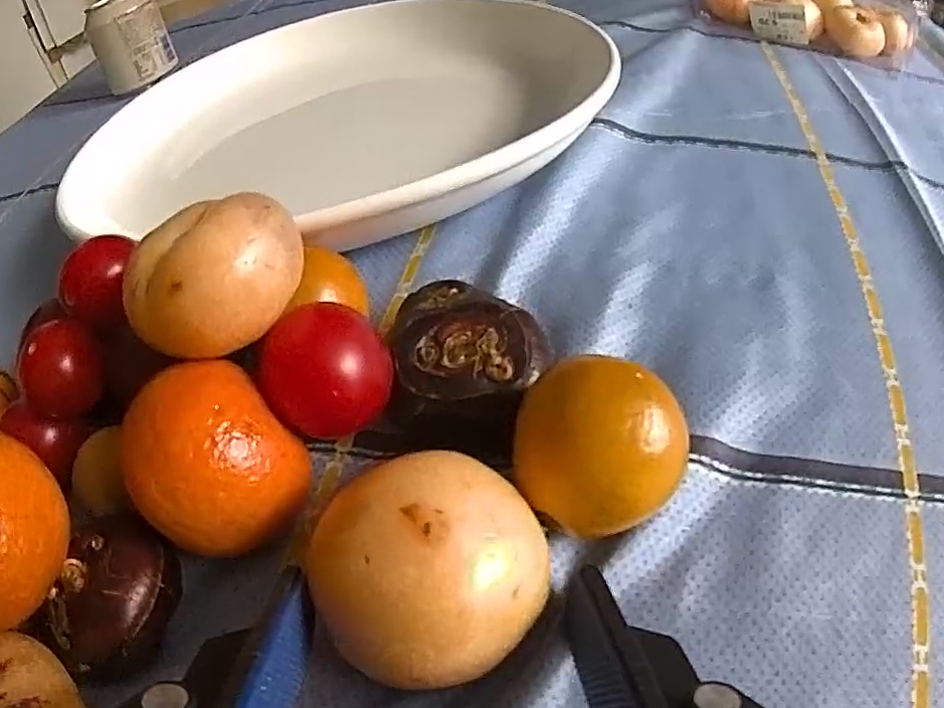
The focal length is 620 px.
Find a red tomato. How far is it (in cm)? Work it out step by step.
Pixel: (322, 359)
Edge pixels: (283, 316), (364, 425)
Size in pixels = sqrt((364 - 283)^2 + (425 - 316)^2) = 136 px
Actual size ≈ 3.0 cm
Depth = focal length * actual size / size in pixels = 620 * 3.0 / 136 = 13.7 cm
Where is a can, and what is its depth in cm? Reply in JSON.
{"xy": [126, 27], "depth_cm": 37.0}
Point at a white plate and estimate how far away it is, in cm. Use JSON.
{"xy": [383, 118], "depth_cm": 26.4}
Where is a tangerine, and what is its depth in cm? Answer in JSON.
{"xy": [215, 472], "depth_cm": 12.0}
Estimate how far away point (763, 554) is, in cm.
12.3
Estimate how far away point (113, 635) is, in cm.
11.9
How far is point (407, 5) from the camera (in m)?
0.30
